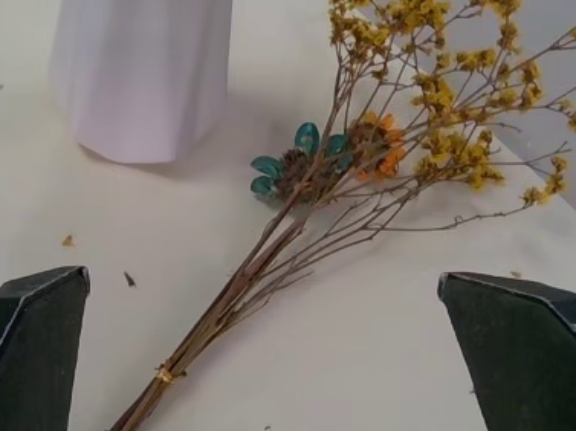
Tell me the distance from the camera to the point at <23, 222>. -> Roughly 24.6 cm from the viewpoint.
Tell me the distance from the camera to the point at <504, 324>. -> Roughly 8.9 cm from the viewpoint.
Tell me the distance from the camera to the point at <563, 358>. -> Roughly 7.6 cm from the viewpoint.
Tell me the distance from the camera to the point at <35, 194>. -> Roughly 25.7 cm from the viewpoint.
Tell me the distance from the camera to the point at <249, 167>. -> Roughly 30.8 cm from the viewpoint.
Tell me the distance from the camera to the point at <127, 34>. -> Roughly 22.5 cm from the viewpoint.
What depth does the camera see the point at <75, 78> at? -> Its depth is about 24.3 cm.
